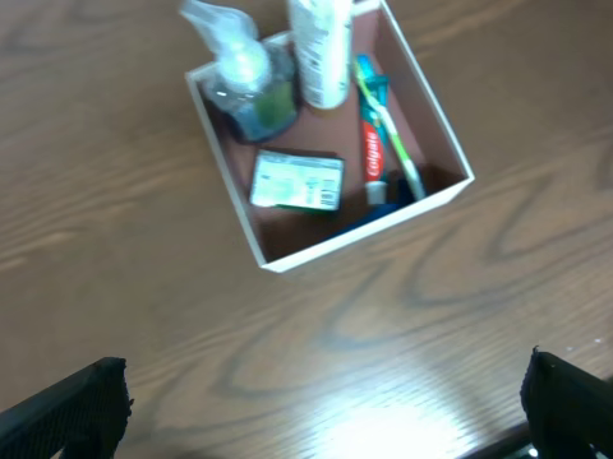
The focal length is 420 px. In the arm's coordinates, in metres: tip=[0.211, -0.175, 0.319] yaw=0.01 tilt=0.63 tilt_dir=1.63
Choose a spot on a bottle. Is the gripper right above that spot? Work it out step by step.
Bottle: at (321, 18)
Spot straight below the gripper: (327, 321)
Gap right in the picture ≈ -0.003 m
Gap up in the picture ≈ 0.215 m
Picture right, in the arm's axes = (cos(yaw), sin(yaw)) = (cos(0.01), sin(0.01)) = (1.000, 0.010)
Picture up, in the arm's axes = (-sin(yaw), cos(yaw)) = (-0.010, 1.000)
Move = gap right × picture right + gap up × picture up = -0.003 × (1.000, 0.010) + 0.215 × (-0.010, 1.000) = (-0.005, 0.215) m
Target = tip + move = (0.211, -0.175) + (-0.005, 0.215) = (0.206, 0.040) m
Distance to move = √((-0.005)² + 0.215²) = 0.215 m
Lined up (within 0.02 m)? 0.215 ≥ 0.02, so no
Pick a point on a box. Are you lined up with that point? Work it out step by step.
Box: at (290, 236)
Spot straight below the gripper: (327, 321)
Gap right in the picture ≈ -0.038 m
Gap up in the picture ≈ 0.086 m
Picture right, in the arm's axes = (cos(yaw), sin(yaw)) = (cos(0.01), sin(0.01)) = (1.000, 0.010)
Picture up, in the arm's axes = (-sin(yaw), cos(yaw)) = (-0.010, 1.000)
Move = gap right × picture right + gap up × picture up = -0.038 × (1.000, 0.010) + 0.086 × (-0.010, 1.000) = (-0.039, 0.086) m
Target = tip + move = (0.211, -0.175) + (-0.039, 0.086) = (0.172, -0.089) m
Distance to move = √((-0.039)² + 0.086²) = 0.094 m
Lined up (within 0.02 m)? 0.094 ≥ 0.02, so no
